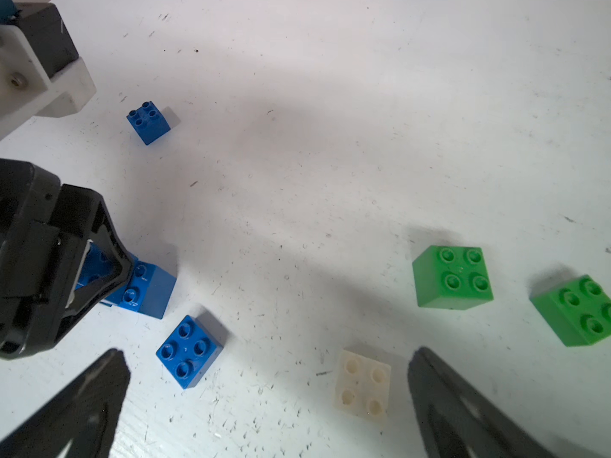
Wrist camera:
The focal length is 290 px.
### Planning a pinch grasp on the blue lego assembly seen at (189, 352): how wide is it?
3.4 cm

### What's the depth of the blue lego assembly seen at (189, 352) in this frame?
19.8 cm

